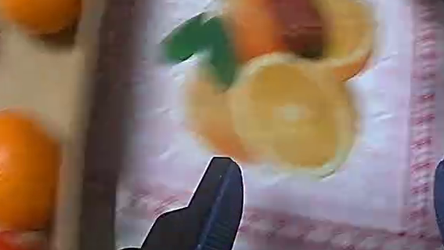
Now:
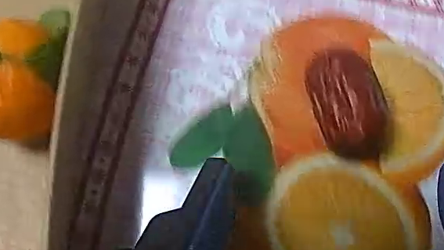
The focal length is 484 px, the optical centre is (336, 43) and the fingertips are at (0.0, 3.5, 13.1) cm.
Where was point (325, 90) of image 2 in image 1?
[279, 9]
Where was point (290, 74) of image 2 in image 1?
out of view
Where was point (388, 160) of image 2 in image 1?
[325, 60]
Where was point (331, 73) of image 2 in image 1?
out of view
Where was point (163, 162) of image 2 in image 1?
[153, 58]
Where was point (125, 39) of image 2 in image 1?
out of view
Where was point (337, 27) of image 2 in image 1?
out of view
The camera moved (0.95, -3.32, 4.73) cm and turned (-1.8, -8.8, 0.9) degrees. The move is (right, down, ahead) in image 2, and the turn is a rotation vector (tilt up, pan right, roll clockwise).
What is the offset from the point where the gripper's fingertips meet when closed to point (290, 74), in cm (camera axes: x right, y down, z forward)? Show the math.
Match in image 1: out of view, so can't triangulate
Depth ≈ 14.4 cm
Right of the camera = (x − centre x) × depth / focal length = (290 − 336) × 14.4 / 484 = -1.4 cm
Down from the camera = (y − centre y) × depth / focal length = (74 − 43) × 14.4 / 484 = 0.9 cm
Offset = (right, down, depth) − fingertips = (-1.4, 0.9, 14.4) − (0.0, 3.5, 13.1) = (-1.4, -2.6, 1.3) cm
If I closed now, would that point be between the fingertips? no
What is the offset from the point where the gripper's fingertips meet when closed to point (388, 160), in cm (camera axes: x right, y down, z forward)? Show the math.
Match in image 1: (325, 60)
Lens distortion: small
Corrected for the turn = (325, 60) rotated by (1.8, 8.8, -0.9) degrees = (400, 44)
Shift in y = 44 − 160 = -116 px
Pixels from centre = 44 − 43 = 1 px
Depth = (focal length × move down − pixels from centre × move ahead) / shift = (484 × (-3.32) − 1 × 4.73) / (-116) = (-1606.88 − 4.73) / (-116) = -1611.61 / (-116) = 13.9 cm
Right of the camera = (x − centre x) × depth / focal length = (388 − 336) × 13.9 / 484 = 1.5 cm
Down from the camera = (y − centre y) × depth / focal length = (160 − 43) × 13.9 / 484 = 3.4 cm
Offset = (right, down, depth) − fingertips = (1.5, 3.4, 13.9) − (0.0, 3.5, 13.1) = (1.5, -0.1, 0.8) cm
If I closed now, would that point be between the fingertips? maybe
